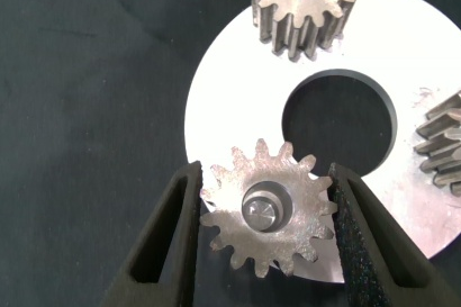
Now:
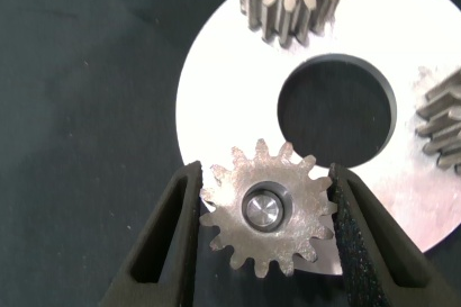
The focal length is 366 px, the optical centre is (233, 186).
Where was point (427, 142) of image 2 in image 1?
[425, 160]
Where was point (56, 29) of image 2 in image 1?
[75, 49]
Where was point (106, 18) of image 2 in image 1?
[122, 38]
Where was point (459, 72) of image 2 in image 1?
[457, 95]
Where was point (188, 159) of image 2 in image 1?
hidden
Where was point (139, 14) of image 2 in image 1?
[155, 34]
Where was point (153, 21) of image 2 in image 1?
[167, 42]
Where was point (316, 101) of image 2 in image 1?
[322, 119]
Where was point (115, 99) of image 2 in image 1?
[131, 116]
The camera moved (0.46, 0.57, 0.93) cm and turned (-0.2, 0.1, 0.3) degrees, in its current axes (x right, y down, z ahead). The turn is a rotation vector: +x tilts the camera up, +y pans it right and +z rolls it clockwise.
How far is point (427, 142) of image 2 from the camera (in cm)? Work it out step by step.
In image 1: (425, 160)
Lens distortion: small
Without the rotation = (425, 160) rotated by (0.2, -0.1, -0.3) degrees = (424, 158)
Shift in y = 158 - 142 = 16 px
Pixels from centre = 158 - 186 = -28 px
Depth = (focal length * move down - pixels from centre * move ahead) / shift = (366 * 0.57 - (-28) * 0.93) / 16 = (208.62 - (-26.04)) / 16 = 234.66 / 16 = 14.7 cm
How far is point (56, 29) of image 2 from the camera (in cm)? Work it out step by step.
In image 1: (75, 49)
Lens distortion: small
Without the rotation = (75, 49) rotated by (0.2, -0.1, -0.3) degrees = (73, 48)
Shift in y = 48 - 29 = 19 px
Pixels from centre = 48 - 186 = -138 px
Depth = (focal length * move down - pixels from centre * move ahead) / shift = (366 * 0.57 - (-138) * 0.93) / 19 = (208.62 - (-128.34)) / 19 = 336.96 / 19 = 17.7 cm
